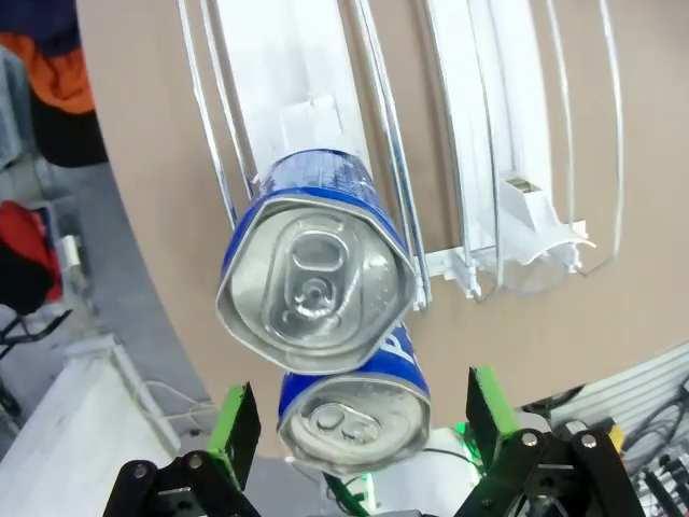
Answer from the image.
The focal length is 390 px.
**Please report the distance between the lens and the dispenser located at (491, 120).**
The dispenser located at (491, 120) lies at roughly 0.209 metres from the camera.

**which is deeper pixel (370, 141) or pixel (608, 333)**
Depth comparison of pixel (370, 141) and pixel (608, 333): the farther is pixel (608, 333).

**dist pixel (608, 333) to pixel (411, 325)?**
Pixel (608, 333) and pixel (411, 325) sit about 0.193 metres from each other.

**Please compute the straight-line distance between pixel (517, 113) and the dispenser located at (491, 120).**
As the crow flies, pixel (517, 113) to the dispenser located at (491, 120) is 0.018 metres.

**Please report the distance between the lens and pixel (517, 113).**
Relative to the camera, pixel (517, 113) sits at a depth of 0.207 metres.

